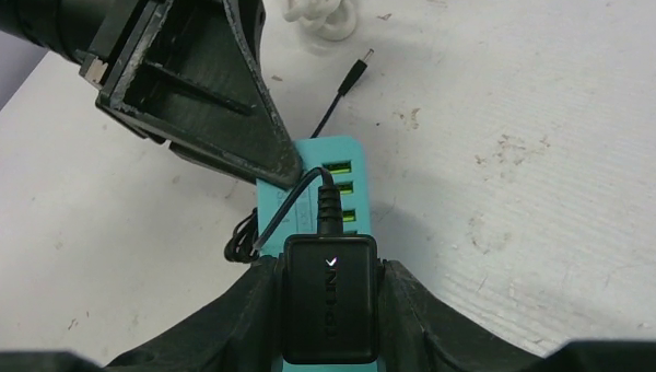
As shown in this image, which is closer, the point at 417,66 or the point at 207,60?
the point at 207,60

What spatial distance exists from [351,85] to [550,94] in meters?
0.129

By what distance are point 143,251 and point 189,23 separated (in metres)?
0.197

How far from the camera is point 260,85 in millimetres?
210

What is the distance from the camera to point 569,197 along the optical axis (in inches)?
8.92

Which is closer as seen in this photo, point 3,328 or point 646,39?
point 646,39

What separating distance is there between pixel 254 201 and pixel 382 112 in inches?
4.08

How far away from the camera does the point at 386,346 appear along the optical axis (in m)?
0.128

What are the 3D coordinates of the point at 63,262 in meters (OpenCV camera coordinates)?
(-0.217, 0.063, 0.390)

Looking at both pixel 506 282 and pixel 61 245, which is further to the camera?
pixel 61 245

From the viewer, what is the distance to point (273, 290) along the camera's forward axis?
125 millimetres

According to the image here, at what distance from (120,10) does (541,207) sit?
0.212 meters

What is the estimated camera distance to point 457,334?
83mm

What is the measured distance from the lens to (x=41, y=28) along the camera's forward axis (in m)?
0.233

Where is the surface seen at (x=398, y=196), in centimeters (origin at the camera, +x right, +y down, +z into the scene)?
(4.0, 0.6, 27.2)

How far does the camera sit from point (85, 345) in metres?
0.333

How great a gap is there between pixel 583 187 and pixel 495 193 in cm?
4.1

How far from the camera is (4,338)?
38.0cm

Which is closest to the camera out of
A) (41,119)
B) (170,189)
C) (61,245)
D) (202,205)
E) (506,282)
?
(506,282)

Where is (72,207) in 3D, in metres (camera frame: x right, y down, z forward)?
(-0.225, 0.019, 0.422)

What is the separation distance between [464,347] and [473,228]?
0.572ft

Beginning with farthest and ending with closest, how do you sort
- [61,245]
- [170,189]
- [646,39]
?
[61,245]
[170,189]
[646,39]

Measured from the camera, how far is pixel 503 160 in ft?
0.826
